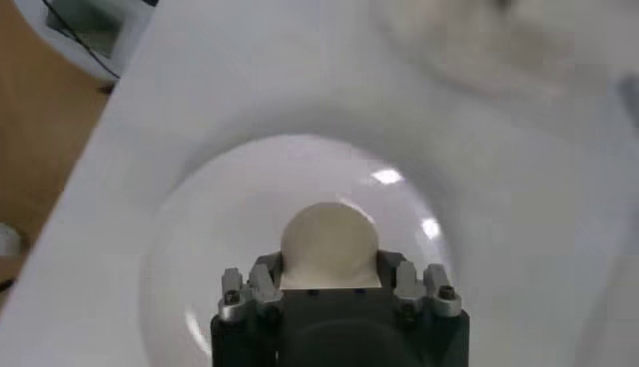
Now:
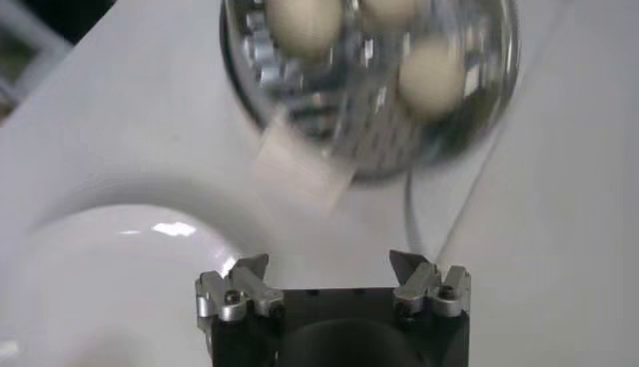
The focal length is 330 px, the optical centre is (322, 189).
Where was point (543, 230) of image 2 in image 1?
out of view
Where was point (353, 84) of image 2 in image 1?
out of view
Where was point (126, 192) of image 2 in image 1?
[268, 127]
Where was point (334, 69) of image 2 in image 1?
out of view
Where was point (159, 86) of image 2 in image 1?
out of view
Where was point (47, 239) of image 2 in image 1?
[199, 189]
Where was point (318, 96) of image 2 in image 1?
out of view
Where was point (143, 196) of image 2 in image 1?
[288, 130]
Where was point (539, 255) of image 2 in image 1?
out of view
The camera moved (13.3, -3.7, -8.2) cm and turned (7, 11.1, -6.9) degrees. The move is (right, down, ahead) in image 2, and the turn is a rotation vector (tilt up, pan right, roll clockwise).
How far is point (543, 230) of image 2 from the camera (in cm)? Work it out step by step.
Same point in image 1: out of view, so can't triangulate
Estimated depth ≈ 61.3 cm
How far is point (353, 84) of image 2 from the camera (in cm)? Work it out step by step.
Same point in image 1: out of view, so can't triangulate
Estimated depth ≈ 35.7 cm
